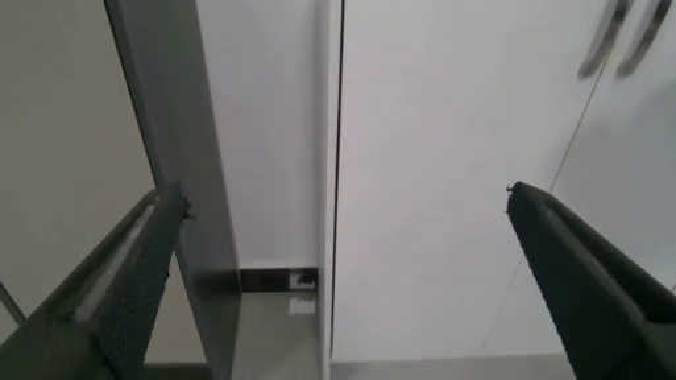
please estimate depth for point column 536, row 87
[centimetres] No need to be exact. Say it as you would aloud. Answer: forty centimetres
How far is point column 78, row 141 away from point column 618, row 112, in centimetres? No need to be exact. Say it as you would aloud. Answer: fifty-one centimetres
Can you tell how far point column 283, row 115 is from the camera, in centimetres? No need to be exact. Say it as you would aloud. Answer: sixty-six centimetres
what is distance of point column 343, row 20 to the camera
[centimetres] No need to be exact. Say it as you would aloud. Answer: thirty-five centimetres
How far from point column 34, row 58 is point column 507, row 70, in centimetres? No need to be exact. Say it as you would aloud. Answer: forty centimetres
